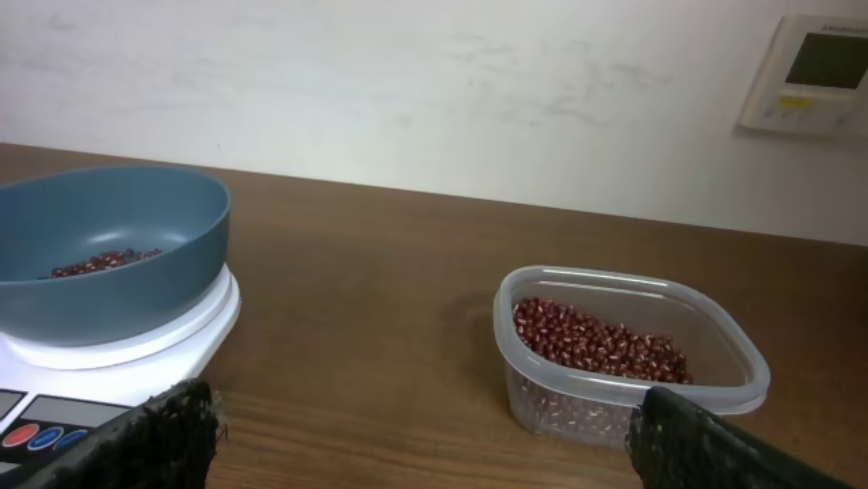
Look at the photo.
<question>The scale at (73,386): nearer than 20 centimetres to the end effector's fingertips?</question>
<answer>No.</answer>
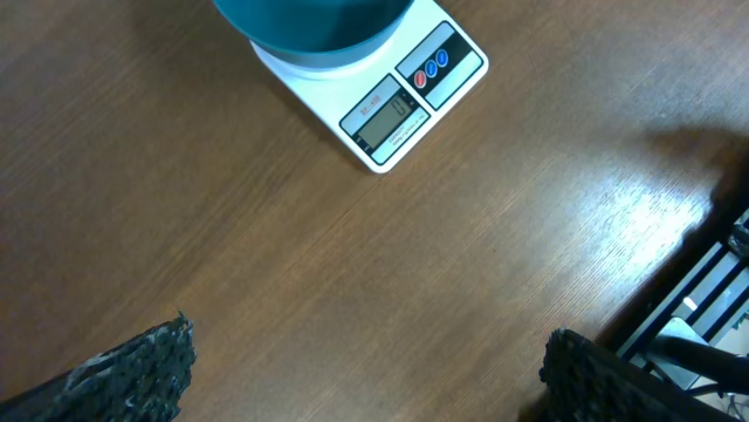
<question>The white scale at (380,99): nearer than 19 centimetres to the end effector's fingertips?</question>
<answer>No.</answer>
